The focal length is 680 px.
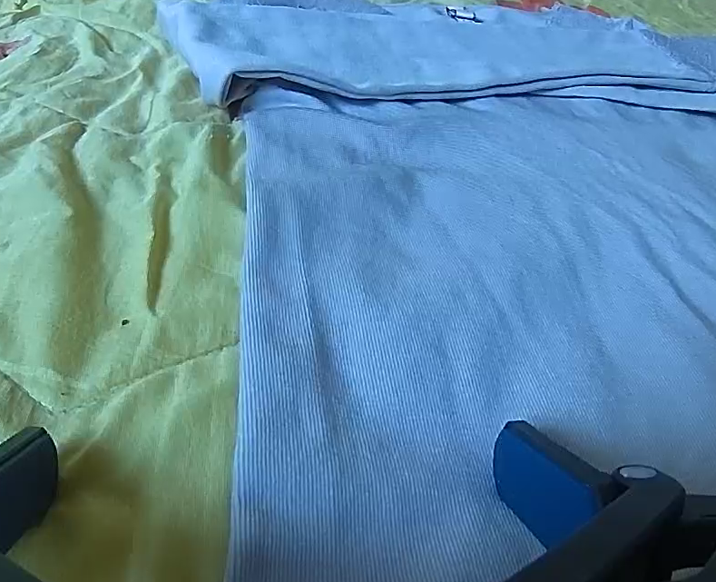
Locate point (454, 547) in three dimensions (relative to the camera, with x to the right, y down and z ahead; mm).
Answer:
(20, 52, 129)

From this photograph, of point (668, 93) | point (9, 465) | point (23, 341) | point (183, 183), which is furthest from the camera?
point (668, 93)

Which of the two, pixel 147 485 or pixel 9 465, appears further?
pixel 147 485

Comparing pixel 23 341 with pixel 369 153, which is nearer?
pixel 23 341

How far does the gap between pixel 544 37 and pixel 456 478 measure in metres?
0.34

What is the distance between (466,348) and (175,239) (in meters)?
0.10

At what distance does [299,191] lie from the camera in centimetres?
22.4

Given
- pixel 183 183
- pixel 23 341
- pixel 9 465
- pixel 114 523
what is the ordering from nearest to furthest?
pixel 9 465 < pixel 114 523 < pixel 23 341 < pixel 183 183

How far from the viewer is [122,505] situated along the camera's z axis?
132 millimetres

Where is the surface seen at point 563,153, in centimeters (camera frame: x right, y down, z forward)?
(8.8, -5.7, 27.4)

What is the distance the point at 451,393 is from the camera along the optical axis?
0.16m

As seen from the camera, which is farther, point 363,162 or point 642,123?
point 642,123

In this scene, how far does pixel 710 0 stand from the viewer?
0.66 metres

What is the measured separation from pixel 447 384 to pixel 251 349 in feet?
0.16

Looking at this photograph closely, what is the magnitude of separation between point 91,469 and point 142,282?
0.221 feet

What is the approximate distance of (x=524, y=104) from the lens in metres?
0.32

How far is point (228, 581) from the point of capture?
120mm

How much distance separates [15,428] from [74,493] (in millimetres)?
25

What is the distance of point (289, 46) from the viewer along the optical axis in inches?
12.77

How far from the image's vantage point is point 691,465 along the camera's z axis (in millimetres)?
148

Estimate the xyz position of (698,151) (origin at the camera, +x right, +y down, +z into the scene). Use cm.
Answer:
(16.6, -6.5, 29.5)

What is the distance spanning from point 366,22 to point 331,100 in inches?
4.46

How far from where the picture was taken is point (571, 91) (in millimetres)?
334
